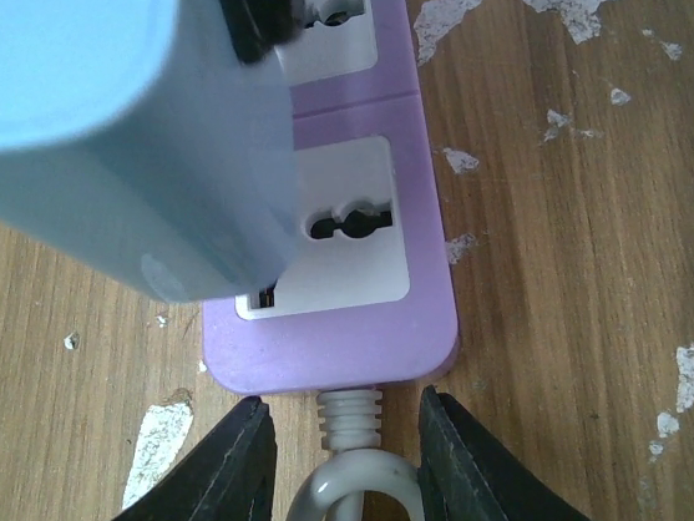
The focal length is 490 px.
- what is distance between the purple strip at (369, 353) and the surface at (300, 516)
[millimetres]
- 34mm
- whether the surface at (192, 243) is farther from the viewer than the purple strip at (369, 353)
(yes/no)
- no
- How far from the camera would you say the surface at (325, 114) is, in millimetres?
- Estimated at 99mm.
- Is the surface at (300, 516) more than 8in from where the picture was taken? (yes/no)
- no
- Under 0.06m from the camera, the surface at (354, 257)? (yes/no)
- no
